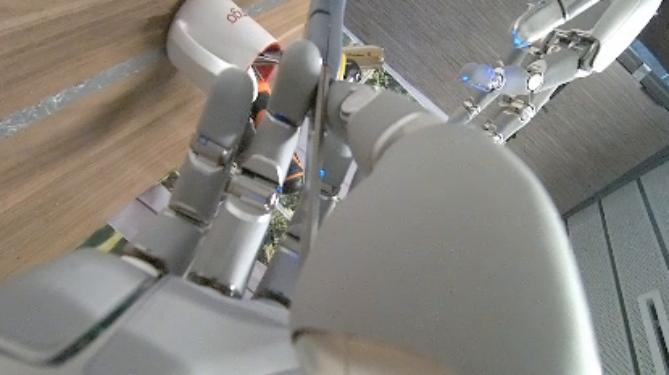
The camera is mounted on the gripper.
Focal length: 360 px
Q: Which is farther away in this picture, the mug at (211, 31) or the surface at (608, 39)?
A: the mug at (211, 31)
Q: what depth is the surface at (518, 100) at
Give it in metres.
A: roughly 0.302 m
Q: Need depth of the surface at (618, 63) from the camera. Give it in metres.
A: roughly 1.760 m
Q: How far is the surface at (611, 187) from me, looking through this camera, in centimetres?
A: roughly 200.9 cm
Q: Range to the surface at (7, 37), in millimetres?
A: roughly 229 mm
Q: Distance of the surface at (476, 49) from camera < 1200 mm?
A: no
